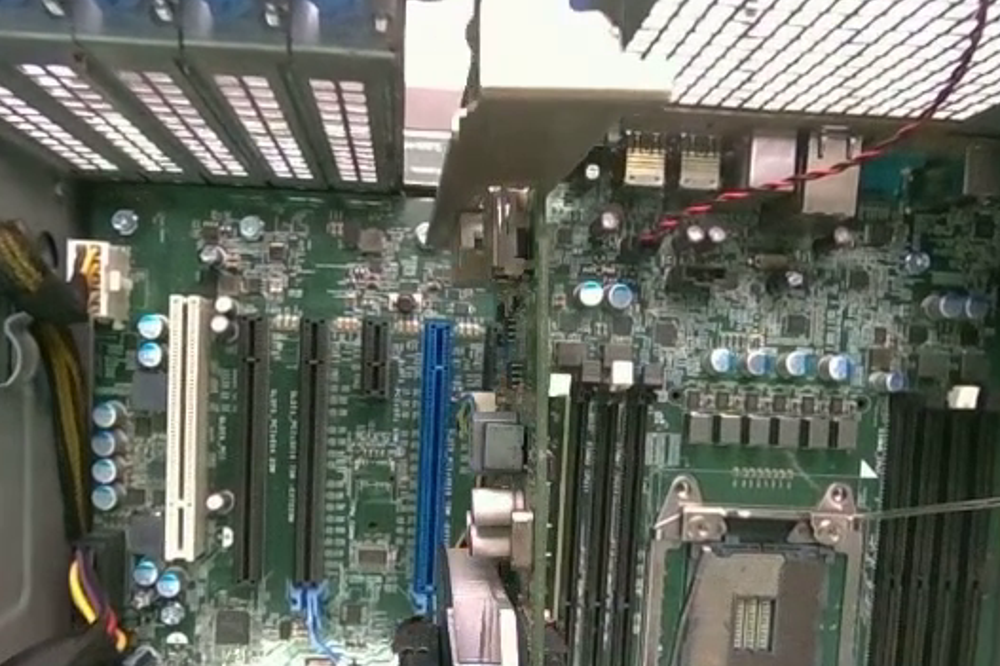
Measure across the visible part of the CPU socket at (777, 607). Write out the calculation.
Actual span ~ 7.6 cm
Opposite edges: (646, 598), (856, 613)
Apparent span = sqrt((856 - 646)**2 + (613 - 598)**2) = 211 px
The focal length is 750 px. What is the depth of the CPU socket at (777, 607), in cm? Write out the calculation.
Distance from the camera = focal length * actual span / apparent span = 750 * 7.6 / 211 = 27.0 cm
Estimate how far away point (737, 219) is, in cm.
25.3
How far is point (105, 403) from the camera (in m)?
0.244
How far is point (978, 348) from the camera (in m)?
0.260
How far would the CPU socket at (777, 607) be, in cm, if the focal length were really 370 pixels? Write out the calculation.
Distance from the camera = focal length * actual span / apparent span = 370 * 7.6 / 211 = 13.3 cm
